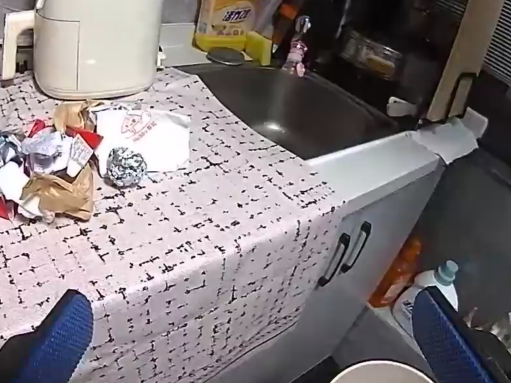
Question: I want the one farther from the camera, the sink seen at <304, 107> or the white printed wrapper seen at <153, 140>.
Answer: Looking at the sink seen at <304, 107> and the white printed wrapper seen at <153, 140>, the one further back is the sink.

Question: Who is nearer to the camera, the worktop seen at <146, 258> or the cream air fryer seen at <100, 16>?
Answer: Of the worktop seen at <146, 258> and the cream air fryer seen at <100, 16>, the shallower in depth is the worktop.

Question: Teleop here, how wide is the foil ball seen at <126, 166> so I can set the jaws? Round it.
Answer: A grasp on the foil ball seen at <126, 166> requires a jaw opening of about 0.05 m.

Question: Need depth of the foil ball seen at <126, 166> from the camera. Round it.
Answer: From the lens, the foil ball seen at <126, 166> is about 0.43 m away.

